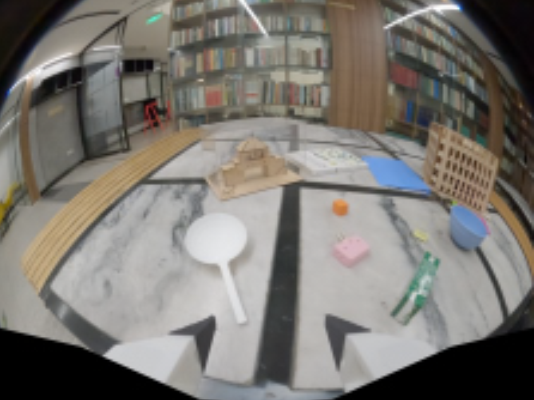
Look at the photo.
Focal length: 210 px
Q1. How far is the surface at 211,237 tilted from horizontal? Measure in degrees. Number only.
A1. 18

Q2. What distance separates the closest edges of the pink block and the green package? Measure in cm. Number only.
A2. 10.9

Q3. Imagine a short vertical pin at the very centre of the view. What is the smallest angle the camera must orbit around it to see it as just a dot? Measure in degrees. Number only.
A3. 61

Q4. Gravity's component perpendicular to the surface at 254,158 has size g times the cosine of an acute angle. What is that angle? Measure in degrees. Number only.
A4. 90

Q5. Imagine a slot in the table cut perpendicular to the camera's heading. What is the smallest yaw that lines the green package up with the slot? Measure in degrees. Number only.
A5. 38

